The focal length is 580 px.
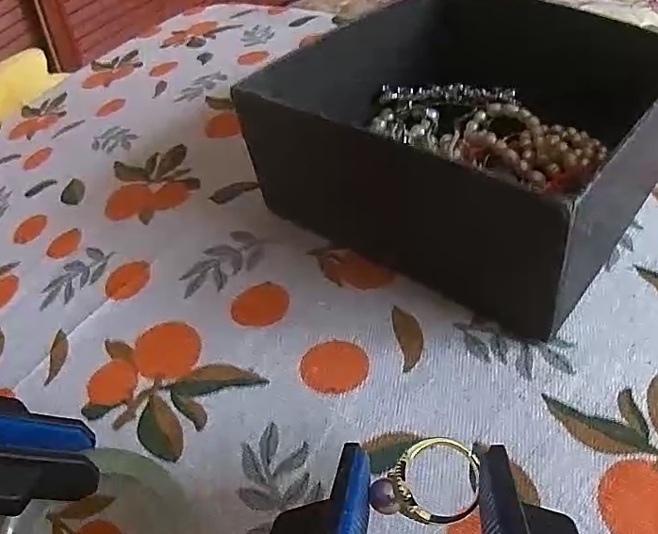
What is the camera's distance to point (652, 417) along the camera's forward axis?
14.2 cm

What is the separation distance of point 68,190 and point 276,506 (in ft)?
0.697

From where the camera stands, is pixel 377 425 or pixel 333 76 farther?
pixel 333 76

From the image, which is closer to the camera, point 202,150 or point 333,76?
point 333,76

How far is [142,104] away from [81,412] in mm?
216

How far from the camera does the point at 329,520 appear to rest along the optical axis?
0.089 m

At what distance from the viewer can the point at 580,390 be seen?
6.05 inches

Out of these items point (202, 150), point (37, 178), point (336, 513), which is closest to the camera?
point (336, 513)

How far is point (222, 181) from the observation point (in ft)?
0.846

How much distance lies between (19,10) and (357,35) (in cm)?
84.5

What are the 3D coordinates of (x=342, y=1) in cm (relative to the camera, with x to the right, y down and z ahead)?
(1.1, -53.6, 108.8)

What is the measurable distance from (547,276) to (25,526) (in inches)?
6.91

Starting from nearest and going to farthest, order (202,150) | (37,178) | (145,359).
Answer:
(145,359) → (202,150) → (37,178)

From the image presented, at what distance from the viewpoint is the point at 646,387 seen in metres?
0.149

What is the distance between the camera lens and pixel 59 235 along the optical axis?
0.843 feet

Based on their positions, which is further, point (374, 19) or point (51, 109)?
point (51, 109)

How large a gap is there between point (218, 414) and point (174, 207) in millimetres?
111

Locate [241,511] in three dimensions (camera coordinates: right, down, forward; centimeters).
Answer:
(-2.6, 6.6, 14.8)

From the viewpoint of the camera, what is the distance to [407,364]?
0.564 ft

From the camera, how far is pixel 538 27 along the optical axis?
0.224m

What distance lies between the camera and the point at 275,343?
187mm

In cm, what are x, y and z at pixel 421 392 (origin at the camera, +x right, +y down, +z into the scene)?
(2.7, 3.6, 16.4)
